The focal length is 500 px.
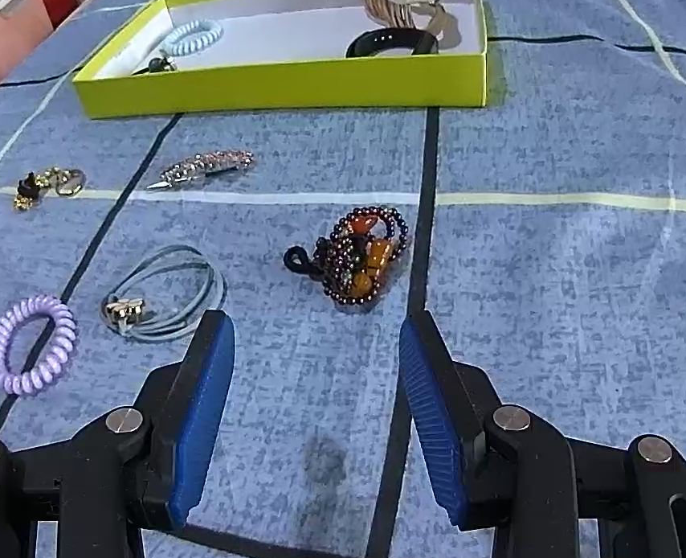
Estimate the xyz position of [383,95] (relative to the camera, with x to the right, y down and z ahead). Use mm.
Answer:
(23, -100, 258)

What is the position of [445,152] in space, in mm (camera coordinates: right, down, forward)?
(51, -62, 237)

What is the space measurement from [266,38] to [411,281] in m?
0.251

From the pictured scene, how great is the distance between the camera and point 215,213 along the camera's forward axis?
0.770 feet

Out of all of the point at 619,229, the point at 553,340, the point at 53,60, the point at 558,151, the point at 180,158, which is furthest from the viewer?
the point at 53,60

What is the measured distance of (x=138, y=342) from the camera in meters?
0.194

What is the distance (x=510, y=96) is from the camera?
0.257 metres

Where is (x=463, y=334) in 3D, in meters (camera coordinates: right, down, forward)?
(0.044, 0.021, 0.178)

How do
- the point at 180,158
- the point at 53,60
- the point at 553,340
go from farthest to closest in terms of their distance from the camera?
the point at 53,60 → the point at 180,158 → the point at 553,340

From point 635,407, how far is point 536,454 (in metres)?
0.104

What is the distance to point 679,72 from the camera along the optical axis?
0.821ft

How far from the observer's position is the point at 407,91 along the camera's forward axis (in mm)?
254

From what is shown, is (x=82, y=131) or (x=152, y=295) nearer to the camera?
(x=152, y=295)

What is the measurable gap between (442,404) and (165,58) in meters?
0.330

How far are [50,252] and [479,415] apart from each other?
24.0 centimetres

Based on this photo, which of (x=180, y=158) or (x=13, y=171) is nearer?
(x=180, y=158)

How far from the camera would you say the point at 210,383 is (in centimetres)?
9.7

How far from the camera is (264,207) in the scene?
0.233m

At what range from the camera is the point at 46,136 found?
315mm

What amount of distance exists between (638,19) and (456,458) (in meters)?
0.380

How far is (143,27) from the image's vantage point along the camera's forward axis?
35.8 centimetres

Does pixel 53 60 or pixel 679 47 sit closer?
pixel 679 47

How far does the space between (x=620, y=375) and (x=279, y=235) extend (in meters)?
0.154
